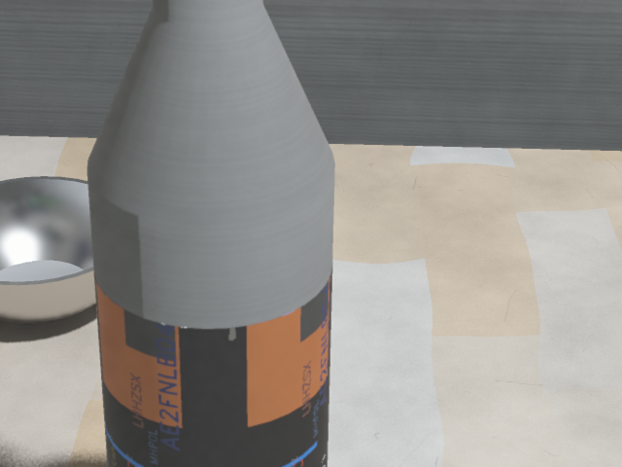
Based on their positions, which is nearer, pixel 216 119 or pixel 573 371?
pixel 216 119

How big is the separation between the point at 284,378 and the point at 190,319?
39 millimetres

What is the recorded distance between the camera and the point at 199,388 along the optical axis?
0.455 metres

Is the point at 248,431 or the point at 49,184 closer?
the point at 248,431

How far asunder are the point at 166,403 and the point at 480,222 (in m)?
0.369

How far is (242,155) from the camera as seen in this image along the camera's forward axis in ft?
1.392

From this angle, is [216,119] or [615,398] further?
[615,398]

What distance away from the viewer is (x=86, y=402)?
65.7 cm

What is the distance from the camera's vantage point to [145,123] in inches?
16.80

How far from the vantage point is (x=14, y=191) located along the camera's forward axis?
29.52 inches

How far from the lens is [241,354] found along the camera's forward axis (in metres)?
0.450

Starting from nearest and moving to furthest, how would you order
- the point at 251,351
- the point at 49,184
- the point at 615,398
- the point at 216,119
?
the point at 216,119 → the point at 251,351 → the point at 615,398 → the point at 49,184

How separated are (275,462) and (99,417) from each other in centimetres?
18.9

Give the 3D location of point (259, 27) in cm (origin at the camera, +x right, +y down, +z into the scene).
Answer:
(-1.5, -5.9, 42.6)

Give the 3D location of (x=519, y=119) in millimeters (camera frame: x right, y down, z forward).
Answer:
(147, -80, 1048)

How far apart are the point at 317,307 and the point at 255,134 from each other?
6.6 centimetres

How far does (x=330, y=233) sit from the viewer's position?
1.513ft

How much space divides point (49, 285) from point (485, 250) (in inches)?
9.18

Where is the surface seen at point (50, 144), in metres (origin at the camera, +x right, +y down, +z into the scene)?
(-0.152, -0.052, 0.868)

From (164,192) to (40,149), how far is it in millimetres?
454

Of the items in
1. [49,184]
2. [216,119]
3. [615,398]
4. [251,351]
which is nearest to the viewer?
[216,119]

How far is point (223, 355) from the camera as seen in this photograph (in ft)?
1.472

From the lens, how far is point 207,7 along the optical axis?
16.34 inches
